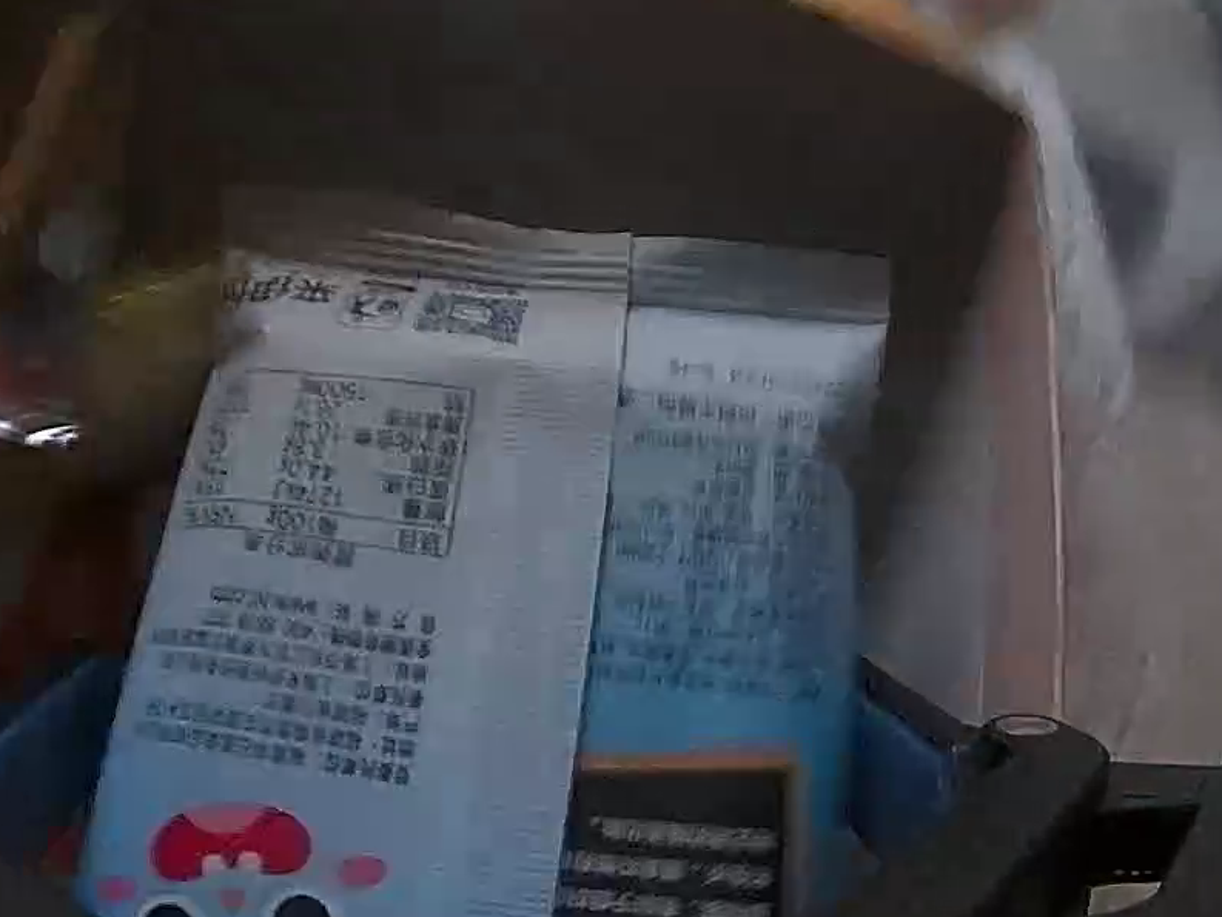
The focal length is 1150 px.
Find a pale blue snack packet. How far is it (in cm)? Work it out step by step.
Pixel: (335, 783)
Endpoints: (152, 586), (588, 648)
Apparent size = √((588 − 152)² + (648 − 586)²) = 440 px
True size ≈ 4.6 cm
Depth = focal length × true size / apparent size = 1150 × 4.6 / 440 = 12.0 cm
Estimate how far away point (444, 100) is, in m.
0.183
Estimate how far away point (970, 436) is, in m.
0.164
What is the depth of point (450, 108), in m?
0.184
